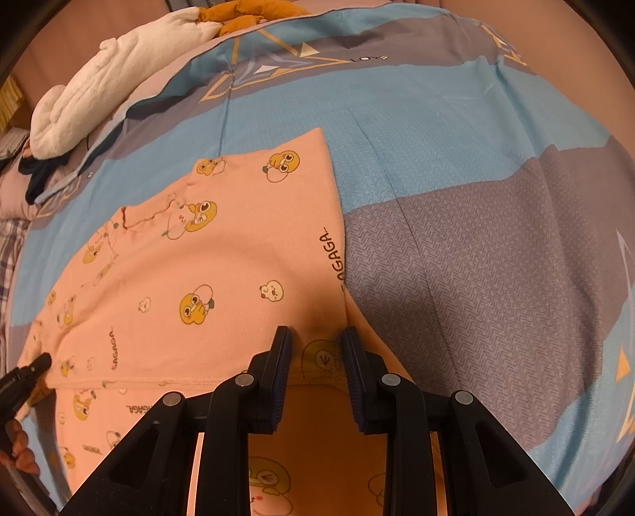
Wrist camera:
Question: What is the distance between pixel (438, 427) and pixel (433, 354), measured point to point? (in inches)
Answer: Roughly 1.8 in.

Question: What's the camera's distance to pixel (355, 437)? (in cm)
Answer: Roughly 9.3 cm.

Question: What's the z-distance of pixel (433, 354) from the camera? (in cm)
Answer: Roughly 10.4 cm.

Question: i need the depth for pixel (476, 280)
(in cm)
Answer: Roughly 11.2 cm.

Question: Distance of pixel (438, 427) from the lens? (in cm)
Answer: Roughly 6.3 cm.

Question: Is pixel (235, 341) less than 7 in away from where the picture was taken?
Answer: Yes.

